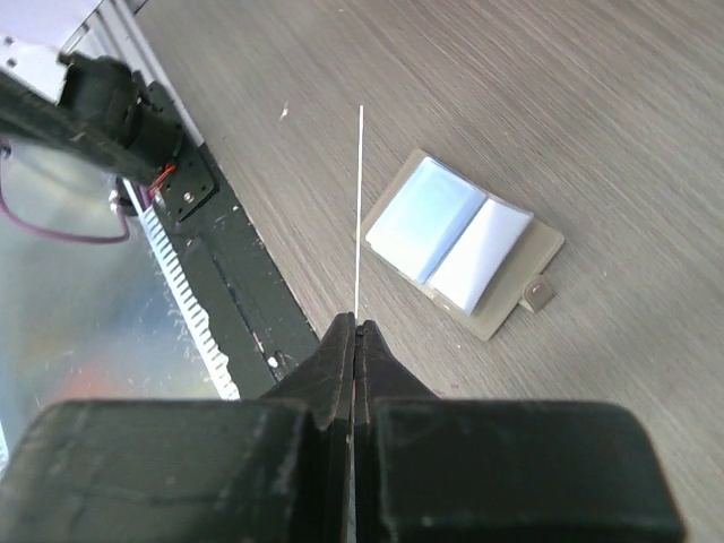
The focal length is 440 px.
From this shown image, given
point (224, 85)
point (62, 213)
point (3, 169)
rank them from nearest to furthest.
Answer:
point (224, 85), point (62, 213), point (3, 169)

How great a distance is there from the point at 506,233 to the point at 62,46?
2.400 feet

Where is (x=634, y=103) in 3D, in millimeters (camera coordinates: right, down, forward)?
(215, -133, 349)

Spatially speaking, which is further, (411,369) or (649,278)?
(411,369)

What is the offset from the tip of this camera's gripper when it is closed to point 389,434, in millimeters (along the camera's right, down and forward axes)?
(5, -4, -112)

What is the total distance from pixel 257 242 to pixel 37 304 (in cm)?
37.0

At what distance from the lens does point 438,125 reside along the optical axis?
0.412 m

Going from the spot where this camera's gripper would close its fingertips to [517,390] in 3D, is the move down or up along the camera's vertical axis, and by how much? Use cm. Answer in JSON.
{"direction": "down", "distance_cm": 7.7}

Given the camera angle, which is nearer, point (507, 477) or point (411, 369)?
point (507, 477)

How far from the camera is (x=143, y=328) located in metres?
0.518

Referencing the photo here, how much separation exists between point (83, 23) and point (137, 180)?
14.00 inches

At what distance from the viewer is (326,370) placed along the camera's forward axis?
0.095 m

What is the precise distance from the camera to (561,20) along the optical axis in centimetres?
38.2

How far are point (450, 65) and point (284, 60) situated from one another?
0.195 m

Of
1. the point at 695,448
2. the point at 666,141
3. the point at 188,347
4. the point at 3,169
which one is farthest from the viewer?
the point at 3,169

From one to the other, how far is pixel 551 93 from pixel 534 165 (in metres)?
0.065

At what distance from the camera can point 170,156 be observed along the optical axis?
1.707 feet

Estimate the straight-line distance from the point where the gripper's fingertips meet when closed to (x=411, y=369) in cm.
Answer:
25.1

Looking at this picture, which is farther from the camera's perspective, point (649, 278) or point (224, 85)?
point (224, 85)

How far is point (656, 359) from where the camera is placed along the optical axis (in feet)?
1.040

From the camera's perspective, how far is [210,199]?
50.8cm

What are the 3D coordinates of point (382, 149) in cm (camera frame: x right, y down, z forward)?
(1.9, -11.8, 43.1)

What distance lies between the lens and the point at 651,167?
1.107 feet

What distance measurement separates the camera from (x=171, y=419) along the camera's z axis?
0.034m

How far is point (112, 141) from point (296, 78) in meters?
0.202

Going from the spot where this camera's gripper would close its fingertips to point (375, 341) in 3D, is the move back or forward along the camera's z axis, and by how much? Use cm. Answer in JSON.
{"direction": "back", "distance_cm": 3.4}

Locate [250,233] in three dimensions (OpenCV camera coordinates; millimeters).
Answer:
(-122, -40, 478)
